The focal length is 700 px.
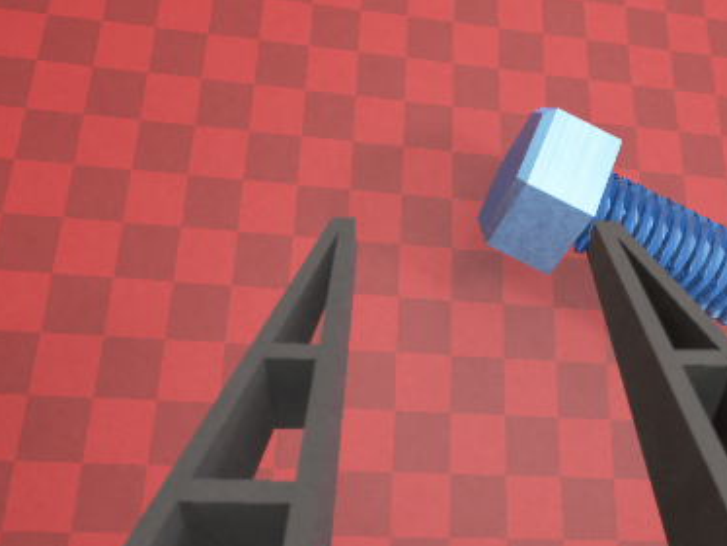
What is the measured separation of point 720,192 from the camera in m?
0.173

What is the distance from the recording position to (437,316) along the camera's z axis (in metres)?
0.156

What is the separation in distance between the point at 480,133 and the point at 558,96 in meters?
0.024

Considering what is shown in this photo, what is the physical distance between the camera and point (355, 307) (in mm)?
154

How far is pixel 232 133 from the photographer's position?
15.9cm

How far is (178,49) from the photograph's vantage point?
162 millimetres

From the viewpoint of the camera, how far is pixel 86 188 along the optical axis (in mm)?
152

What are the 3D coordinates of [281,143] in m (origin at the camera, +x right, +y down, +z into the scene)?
(-0.019, -0.030, 0.160)

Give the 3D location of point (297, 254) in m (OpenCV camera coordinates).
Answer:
(-0.014, -0.005, 0.155)

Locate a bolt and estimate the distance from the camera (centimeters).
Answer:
[673,234], 14.2 centimeters

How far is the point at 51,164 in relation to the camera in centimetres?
15.3

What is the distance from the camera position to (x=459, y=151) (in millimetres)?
166
